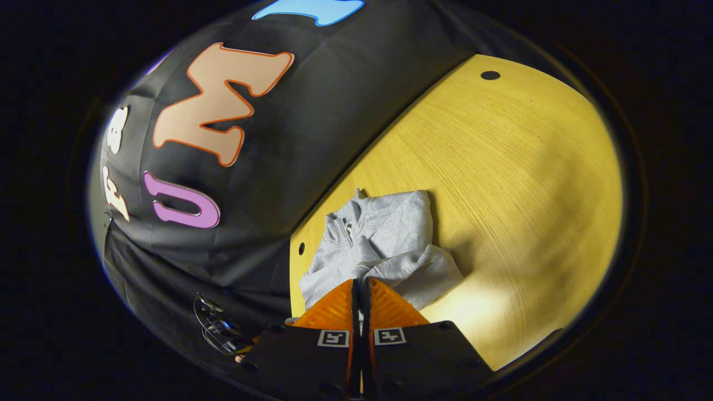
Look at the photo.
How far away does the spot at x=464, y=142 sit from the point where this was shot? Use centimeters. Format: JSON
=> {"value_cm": 26.2}
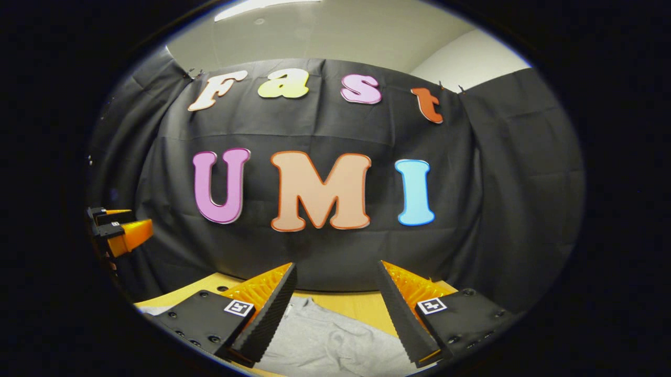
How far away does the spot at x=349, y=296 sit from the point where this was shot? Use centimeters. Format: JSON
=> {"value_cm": 56.7}
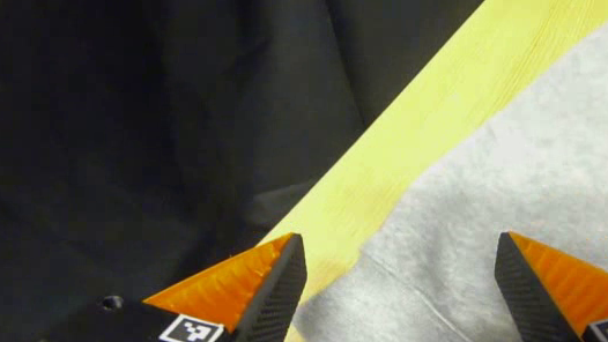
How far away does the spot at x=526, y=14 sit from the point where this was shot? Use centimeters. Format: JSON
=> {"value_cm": 25.8}
